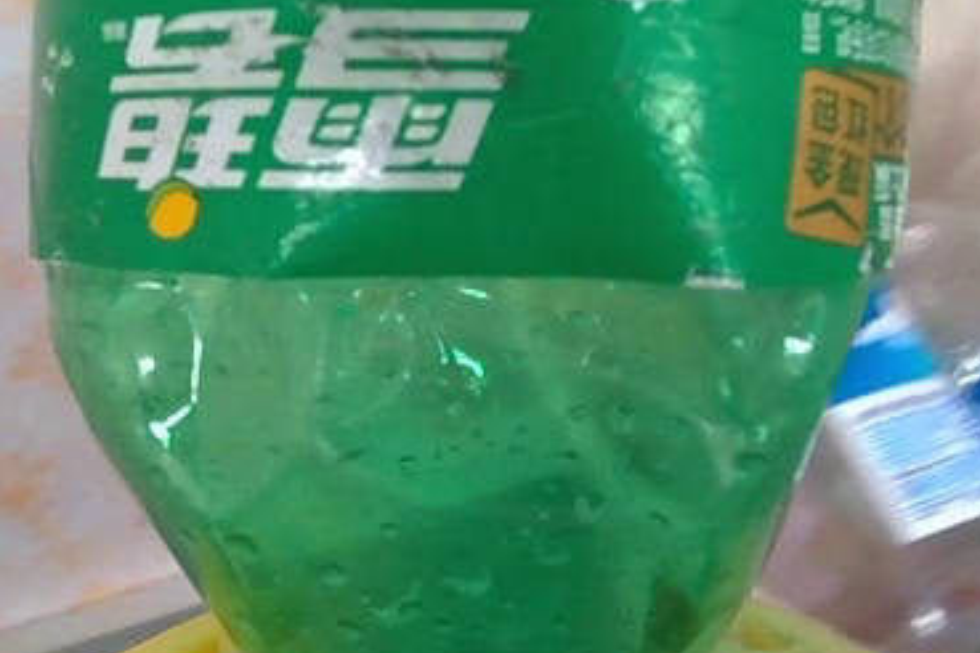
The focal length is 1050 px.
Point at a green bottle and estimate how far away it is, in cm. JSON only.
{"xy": [474, 295], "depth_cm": 5.3}
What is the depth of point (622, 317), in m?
0.054
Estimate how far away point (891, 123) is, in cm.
6.4
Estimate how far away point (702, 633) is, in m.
0.067
